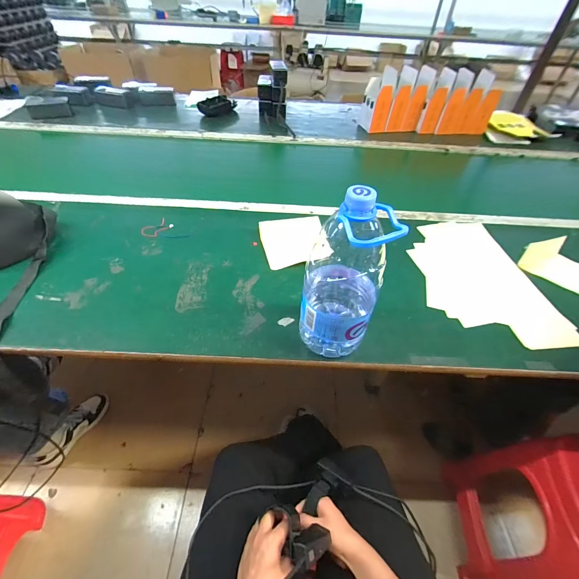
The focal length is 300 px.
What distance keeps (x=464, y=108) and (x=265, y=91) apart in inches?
28.46

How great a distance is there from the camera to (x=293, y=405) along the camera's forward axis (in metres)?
1.233

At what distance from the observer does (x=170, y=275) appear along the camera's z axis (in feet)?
1.869

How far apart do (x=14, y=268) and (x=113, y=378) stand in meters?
0.714

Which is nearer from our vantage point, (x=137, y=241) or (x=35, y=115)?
(x=137, y=241)

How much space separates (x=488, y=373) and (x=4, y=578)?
4.391 feet

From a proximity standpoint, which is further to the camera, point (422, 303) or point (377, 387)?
point (377, 387)

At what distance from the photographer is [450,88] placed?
0.997 metres

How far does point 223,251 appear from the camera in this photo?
621 millimetres

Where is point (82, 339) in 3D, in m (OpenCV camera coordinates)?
(-0.330, 0.079, 0.475)

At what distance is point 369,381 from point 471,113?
42.14 inches

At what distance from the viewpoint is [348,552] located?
1.436 feet

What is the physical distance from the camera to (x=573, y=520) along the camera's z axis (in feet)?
2.091

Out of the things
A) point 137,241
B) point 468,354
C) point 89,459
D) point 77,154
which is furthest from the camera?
point 77,154

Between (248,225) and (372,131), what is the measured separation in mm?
705

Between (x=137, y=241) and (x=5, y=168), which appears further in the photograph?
(x=5, y=168)

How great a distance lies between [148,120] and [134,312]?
1122 millimetres

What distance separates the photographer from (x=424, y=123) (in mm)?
1070

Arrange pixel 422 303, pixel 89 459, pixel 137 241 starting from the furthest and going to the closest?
1. pixel 89 459
2. pixel 137 241
3. pixel 422 303

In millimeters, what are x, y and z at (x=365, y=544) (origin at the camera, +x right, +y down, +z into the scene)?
(114, 381, 445)

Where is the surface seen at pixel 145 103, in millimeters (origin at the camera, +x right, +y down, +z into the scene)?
(-594, -769, 1232)

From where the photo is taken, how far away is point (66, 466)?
100.7 centimetres

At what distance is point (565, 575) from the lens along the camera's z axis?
655 mm
